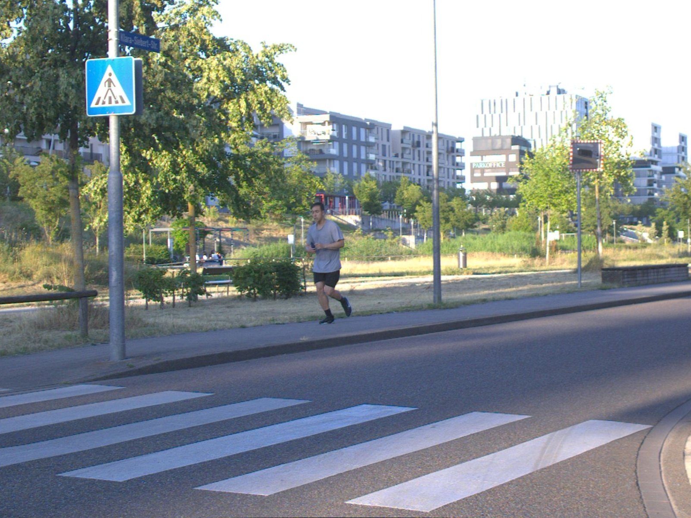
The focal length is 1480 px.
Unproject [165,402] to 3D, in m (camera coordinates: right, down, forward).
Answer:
(-1.57, 1.24, 12.88)

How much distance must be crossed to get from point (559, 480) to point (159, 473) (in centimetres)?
249

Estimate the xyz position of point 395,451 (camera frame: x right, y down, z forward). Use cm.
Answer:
(35, 132, 1020)

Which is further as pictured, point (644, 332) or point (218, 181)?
point (218, 181)

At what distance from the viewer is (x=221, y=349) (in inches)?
667

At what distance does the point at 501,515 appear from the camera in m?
7.95

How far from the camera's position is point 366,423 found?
11.5 metres

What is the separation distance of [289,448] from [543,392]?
13.5 feet

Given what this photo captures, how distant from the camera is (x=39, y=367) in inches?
605

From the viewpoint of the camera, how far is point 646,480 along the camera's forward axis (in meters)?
9.17

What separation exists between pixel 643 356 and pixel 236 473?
9556 mm

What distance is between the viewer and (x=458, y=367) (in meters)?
16.1

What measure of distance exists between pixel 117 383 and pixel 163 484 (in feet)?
18.0

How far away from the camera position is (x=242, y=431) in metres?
11.1

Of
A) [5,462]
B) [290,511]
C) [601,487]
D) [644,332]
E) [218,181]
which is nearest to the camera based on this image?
[290,511]

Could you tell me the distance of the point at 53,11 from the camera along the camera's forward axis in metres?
19.5

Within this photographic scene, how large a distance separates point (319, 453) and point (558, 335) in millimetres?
11234

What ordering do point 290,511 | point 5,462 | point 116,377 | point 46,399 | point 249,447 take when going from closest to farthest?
point 290,511
point 5,462
point 249,447
point 46,399
point 116,377

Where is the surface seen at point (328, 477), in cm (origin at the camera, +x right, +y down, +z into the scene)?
(-11, 133, 912)

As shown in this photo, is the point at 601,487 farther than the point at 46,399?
No

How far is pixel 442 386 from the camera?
1424 cm

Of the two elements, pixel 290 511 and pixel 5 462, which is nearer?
pixel 290 511

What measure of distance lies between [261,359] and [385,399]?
3.77 metres
